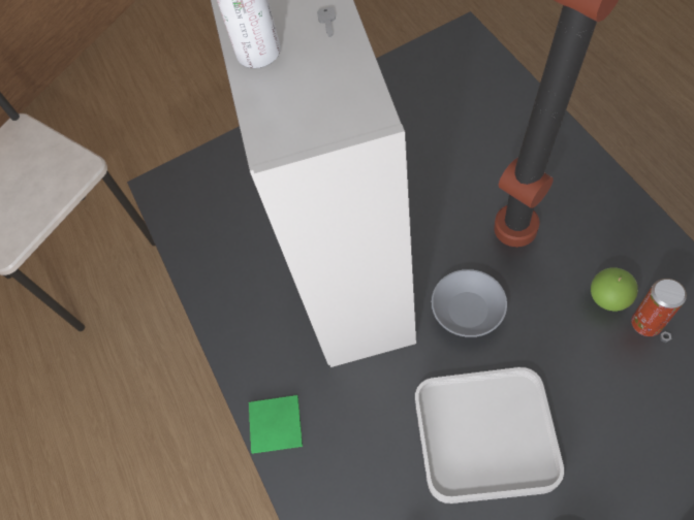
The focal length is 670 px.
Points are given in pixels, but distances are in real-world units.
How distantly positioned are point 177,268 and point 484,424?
68.8cm

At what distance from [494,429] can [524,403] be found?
7.1 cm

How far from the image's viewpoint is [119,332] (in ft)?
7.191

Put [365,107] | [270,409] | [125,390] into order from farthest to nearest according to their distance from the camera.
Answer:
[125,390]
[270,409]
[365,107]

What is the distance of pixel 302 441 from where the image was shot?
120.0 centimetres

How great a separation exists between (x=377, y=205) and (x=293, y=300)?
549 millimetres

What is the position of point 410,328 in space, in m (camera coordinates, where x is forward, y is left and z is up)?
(1.193, -0.112, -0.121)

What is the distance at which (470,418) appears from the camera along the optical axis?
118.6 centimetres

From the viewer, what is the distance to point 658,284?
1126 millimetres

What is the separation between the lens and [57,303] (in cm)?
204.7

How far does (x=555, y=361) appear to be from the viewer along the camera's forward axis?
1.221 m

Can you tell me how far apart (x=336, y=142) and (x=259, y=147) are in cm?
8.4

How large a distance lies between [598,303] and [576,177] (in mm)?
295

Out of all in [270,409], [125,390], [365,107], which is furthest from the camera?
[125,390]

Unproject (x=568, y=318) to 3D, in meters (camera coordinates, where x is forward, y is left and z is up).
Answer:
(1.256, -0.407, -0.107)

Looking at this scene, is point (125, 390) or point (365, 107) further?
point (125, 390)

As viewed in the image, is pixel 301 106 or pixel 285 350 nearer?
pixel 301 106

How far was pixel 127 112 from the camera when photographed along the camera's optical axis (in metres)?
2.646

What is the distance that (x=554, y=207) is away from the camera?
1.367m

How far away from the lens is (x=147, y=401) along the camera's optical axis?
2.069m

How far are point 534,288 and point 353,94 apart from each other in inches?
27.09

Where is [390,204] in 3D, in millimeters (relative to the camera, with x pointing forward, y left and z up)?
(830, -54, 68)
